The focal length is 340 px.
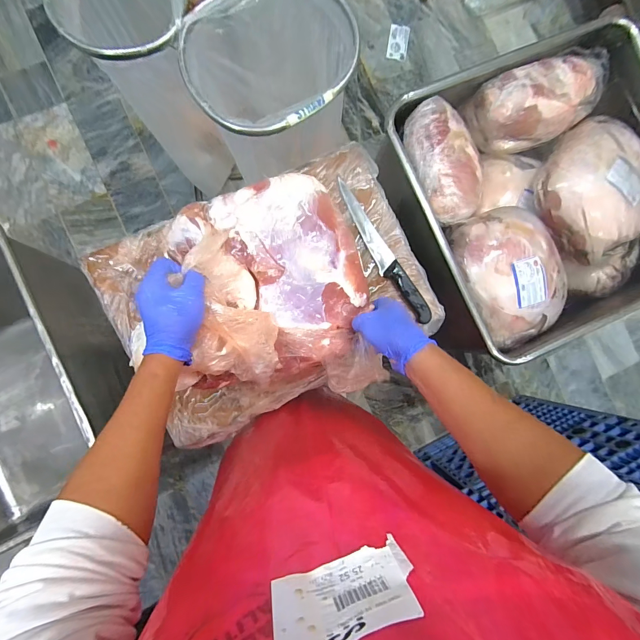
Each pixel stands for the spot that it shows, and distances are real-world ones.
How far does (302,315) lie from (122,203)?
3.924 ft

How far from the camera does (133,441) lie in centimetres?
33.9

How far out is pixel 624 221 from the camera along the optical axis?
0.79m

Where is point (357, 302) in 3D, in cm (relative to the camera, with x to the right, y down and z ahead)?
(5.6, -2.6, 50.7)

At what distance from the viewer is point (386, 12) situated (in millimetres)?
1433

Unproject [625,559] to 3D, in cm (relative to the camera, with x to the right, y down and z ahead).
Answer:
(22.2, 17.4, 24.2)

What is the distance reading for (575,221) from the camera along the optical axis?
2.623 ft

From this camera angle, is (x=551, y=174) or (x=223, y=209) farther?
(x=551, y=174)

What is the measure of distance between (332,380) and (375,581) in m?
0.40

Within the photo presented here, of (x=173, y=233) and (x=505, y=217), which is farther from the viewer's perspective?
(x=505, y=217)

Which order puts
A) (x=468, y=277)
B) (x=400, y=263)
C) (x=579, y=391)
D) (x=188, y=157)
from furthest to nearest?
(x=579, y=391) > (x=188, y=157) > (x=468, y=277) > (x=400, y=263)

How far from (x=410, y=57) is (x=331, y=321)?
1514 mm

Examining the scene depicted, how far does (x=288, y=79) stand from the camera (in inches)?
33.24

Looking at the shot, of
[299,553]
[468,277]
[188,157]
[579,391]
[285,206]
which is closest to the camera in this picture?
[299,553]

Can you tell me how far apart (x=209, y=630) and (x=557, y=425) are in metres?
1.29

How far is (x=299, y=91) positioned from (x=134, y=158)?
0.81m

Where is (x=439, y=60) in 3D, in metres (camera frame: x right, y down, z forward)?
(0.507, -1.097, 1.472)

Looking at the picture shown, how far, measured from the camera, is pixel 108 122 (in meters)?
1.33

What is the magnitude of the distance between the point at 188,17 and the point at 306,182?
1.408 feet

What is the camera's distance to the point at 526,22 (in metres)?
1.49

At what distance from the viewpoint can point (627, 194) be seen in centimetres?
77.7

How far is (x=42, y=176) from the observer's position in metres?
1.28

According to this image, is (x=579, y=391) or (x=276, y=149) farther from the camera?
(x=579, y=391)
